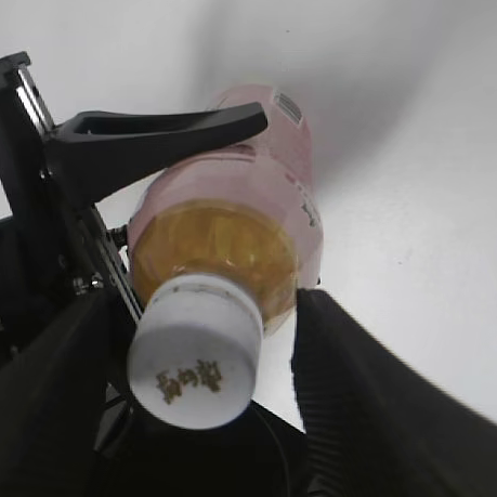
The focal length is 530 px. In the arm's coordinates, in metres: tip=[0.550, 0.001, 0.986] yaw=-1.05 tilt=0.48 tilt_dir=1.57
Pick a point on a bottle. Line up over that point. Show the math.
Bottle: pixel (231, 222)
Going straight down, the gripper lands at: (200, 329)
Error right in the image ≈ -0.001 m
Error up in the image ≈ 0.021 m
Image right, in the arm's axes = (cos(yaw), sin(yaw)) = (cos(-1.05), sin(-1.05)) = (0.498, -0.867)
Image up, in the arm's axes = (-sin(yaw), cos(yaw)) = (0.867, 0.498)
Move = error right × image right + error up × image up = -0.001 × (0.498, -0.867) + 0.021 × (0.867, 0.498) = (0.018, 0.011) m
Target = tip + move = (0.550, 0.001) + (0.018, 0.011) = (0.568, 0.012) m
Distance to move = √(0.018² + 0.011²) = 0.021 m
Lined up before moving (within 0.02 m)? 0.021 ≥ 0.02, so no
